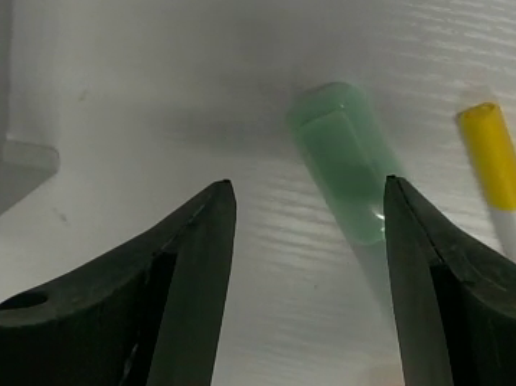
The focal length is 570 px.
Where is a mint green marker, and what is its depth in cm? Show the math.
Location: (349, 159)
Endpoints: (331, 208), (403, 172)
Apparent size = sqrt((403 - 331)^2 + (208 - 172)^2) = 80 px
True size ≈ 2.4 cm
Distance from the camera = focal length * true size / apparent size = 570 * 2.4 / 80 = 17.1 cm
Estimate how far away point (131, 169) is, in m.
0.181
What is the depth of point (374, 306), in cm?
19.1
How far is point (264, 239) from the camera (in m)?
0.186
